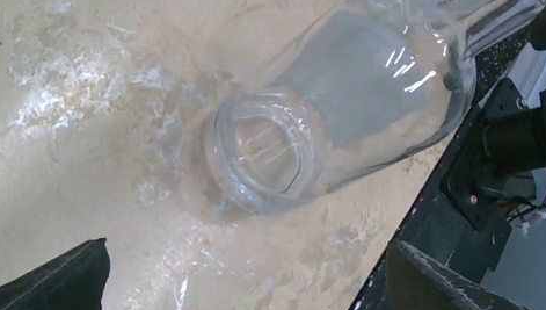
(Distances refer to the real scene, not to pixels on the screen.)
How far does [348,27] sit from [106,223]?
188 mm

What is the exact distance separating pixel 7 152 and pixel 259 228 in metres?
0.177

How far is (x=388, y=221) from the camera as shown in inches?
17.90

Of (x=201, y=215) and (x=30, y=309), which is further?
(x=201, y=215)

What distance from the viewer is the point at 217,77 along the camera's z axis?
380 mm

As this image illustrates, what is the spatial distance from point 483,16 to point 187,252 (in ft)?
0.755

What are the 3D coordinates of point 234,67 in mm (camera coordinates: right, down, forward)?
(-30, -67, 391)

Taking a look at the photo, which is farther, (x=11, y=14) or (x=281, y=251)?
(x=281, y=251)

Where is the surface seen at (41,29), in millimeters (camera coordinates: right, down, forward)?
(-145, -78, 313)

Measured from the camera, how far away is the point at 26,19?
0.309 m

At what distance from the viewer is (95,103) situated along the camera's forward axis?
323 millimetres

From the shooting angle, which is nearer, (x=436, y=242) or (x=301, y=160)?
(x=301, y=160)

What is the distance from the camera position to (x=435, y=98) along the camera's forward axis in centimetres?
24.4

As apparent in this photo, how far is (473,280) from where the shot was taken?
492 millimetres

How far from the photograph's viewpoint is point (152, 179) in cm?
33.4

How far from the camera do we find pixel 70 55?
32.0cm

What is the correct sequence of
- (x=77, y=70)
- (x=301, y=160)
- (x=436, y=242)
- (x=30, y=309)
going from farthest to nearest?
(x=436, y=242) > (x=77, y=70) > (x=301, y=160) > (x=30, y=309)

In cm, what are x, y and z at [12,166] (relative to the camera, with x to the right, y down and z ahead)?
(-15.2, 0.7, 28.8)

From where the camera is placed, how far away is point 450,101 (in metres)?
0.246

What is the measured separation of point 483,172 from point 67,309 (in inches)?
19.20

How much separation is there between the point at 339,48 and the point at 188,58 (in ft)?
0.499

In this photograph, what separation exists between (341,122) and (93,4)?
0.632 feet

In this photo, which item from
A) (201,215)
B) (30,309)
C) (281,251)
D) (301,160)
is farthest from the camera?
(281,251)
